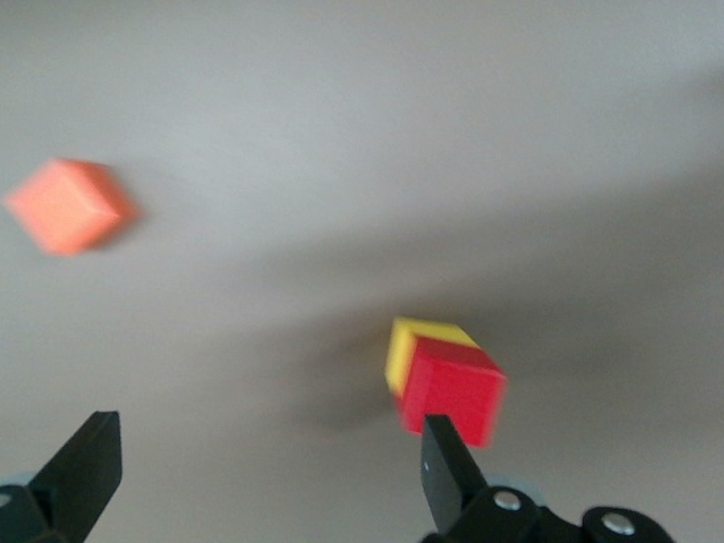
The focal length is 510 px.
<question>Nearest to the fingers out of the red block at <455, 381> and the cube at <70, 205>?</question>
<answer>The red block.</answer>
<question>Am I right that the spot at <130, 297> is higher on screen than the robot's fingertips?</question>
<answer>Yes.</answer>
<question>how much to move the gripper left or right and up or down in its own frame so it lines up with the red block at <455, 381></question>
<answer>Right 9.7 cm, down 3.6 cm.</answer>
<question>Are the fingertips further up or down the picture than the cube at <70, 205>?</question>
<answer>Down.</answer>
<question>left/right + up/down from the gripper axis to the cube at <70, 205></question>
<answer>Left 14.8 cm, up 6.4 cm.</answer>
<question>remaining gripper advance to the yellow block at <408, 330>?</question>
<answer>19.7 cm.</answer>
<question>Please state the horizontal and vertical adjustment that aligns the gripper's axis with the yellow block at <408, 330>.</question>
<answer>Right 8.3 cm, down 2.5 cm.</answer>
